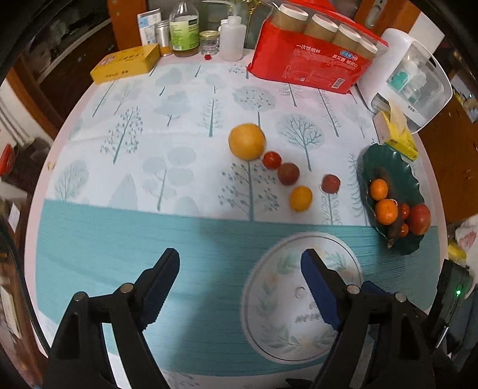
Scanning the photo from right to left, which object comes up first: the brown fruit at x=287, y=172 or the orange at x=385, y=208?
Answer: the orange
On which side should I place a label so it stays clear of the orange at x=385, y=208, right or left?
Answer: left
